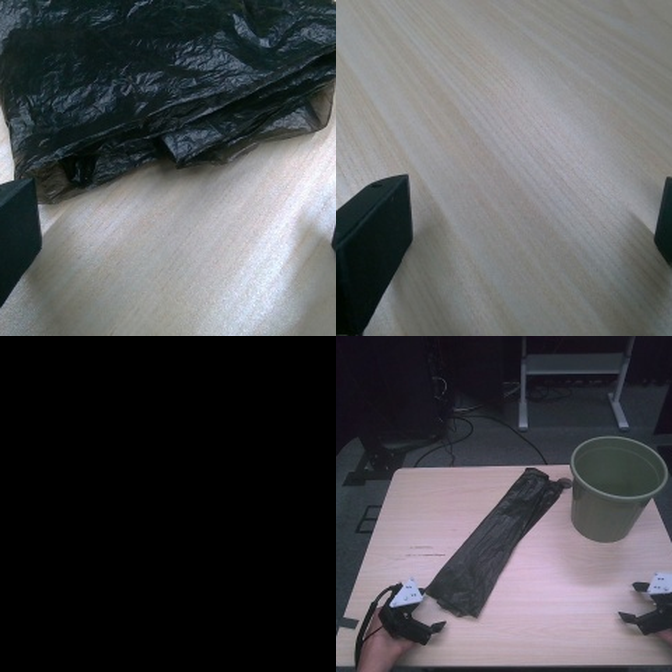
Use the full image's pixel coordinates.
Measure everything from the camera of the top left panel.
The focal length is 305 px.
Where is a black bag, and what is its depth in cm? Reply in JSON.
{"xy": [157, 84], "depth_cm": 9.5}
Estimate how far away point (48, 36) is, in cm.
11.6
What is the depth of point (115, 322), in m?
0.090
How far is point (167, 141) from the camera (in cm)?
9.3
